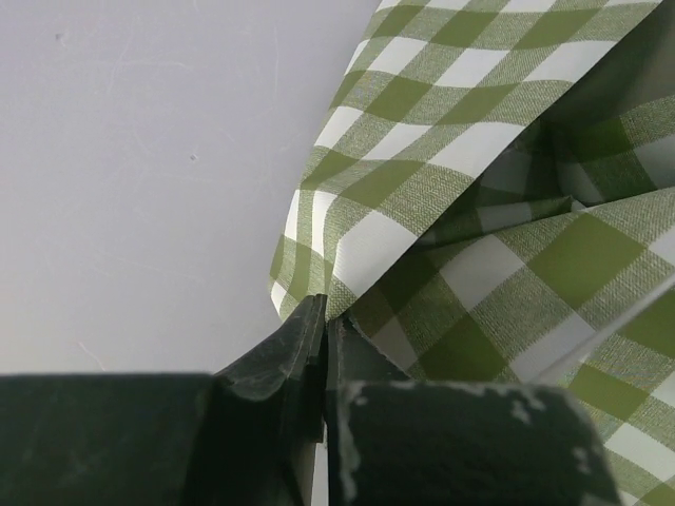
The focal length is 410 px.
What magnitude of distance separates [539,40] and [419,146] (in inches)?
2.28

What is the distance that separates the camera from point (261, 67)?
285 millimetres

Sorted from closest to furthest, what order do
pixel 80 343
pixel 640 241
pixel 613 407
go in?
pixel 640 241 < pixel 613 407 < pixel 80 343

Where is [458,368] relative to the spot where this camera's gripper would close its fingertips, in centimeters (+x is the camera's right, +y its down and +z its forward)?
(4.7, 2.3, 0.1)

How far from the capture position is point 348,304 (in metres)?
0.13

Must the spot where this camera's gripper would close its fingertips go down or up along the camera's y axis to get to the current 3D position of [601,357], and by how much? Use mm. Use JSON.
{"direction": "down", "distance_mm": 23}

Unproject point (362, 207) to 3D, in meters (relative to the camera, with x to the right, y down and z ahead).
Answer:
(0.008, -0.019, 0.151)

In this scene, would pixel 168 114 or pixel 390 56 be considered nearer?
pixel 390 56

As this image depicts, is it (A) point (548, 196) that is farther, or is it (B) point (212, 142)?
(B) point (212, 142)

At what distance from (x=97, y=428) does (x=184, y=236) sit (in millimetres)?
256

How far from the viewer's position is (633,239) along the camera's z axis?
0.13m

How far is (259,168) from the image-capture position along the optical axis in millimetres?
282

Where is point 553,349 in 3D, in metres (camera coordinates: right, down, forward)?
(0.070, 0.030, 0.136)

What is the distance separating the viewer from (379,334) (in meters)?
0.17

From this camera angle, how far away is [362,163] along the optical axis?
6.90 inches

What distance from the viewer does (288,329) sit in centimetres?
10.7

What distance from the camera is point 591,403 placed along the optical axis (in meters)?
0.18

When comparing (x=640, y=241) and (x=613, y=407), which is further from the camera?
(x=613, y=407)

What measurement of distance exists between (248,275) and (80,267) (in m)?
0.11

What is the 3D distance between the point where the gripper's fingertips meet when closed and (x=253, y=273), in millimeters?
140

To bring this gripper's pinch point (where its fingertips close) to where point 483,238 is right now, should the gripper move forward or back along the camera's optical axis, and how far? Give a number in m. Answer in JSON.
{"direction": "forward", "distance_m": 0.022}

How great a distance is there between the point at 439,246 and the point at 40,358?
0.832 feet

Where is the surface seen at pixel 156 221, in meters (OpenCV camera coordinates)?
(-0.120, -0.024, 0.271)

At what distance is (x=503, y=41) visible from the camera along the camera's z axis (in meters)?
0.16

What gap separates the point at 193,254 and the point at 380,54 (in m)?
0.17

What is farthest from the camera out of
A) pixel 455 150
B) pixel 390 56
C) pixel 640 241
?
pixel 390 56

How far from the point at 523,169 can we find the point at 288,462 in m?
0.19
